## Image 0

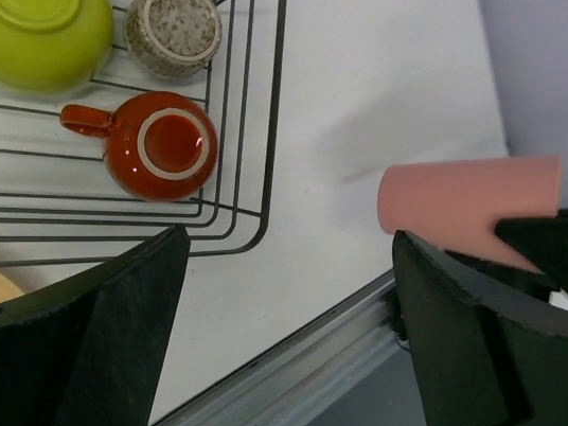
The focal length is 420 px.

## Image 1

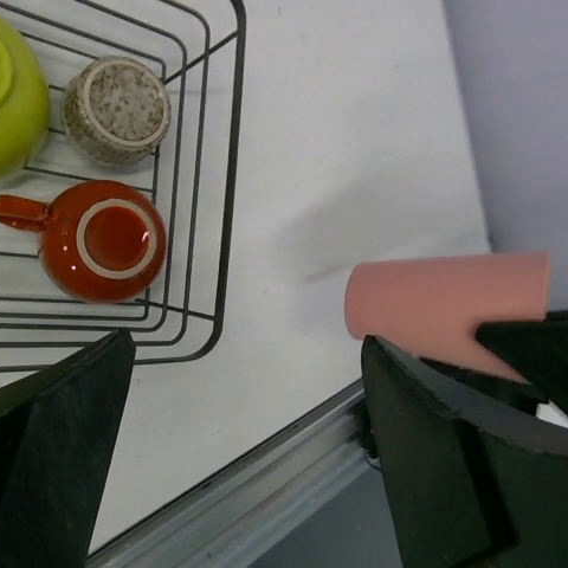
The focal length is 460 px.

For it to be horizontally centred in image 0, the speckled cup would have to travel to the right.
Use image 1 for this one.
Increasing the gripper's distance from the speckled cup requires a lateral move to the right.
